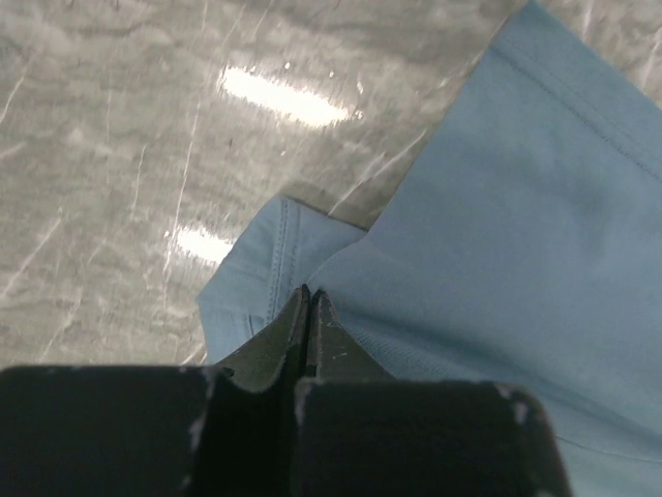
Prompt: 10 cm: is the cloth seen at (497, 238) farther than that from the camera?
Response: Yes

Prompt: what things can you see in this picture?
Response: there's a blue-grey piece of fabric, a shiny grey surface under it, and a dark gripper at the bottom.

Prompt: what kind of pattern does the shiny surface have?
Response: it has a marble-like look with pale streaks and veins over mottled grey-brown.

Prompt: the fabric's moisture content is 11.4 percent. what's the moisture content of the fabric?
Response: the fabric's moisture content is 11.4 percent.

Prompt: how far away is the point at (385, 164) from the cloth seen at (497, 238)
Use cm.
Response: 6.9 cm

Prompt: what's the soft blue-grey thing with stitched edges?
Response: it looks like a piece of fabric, maybe a cloth or a garment.

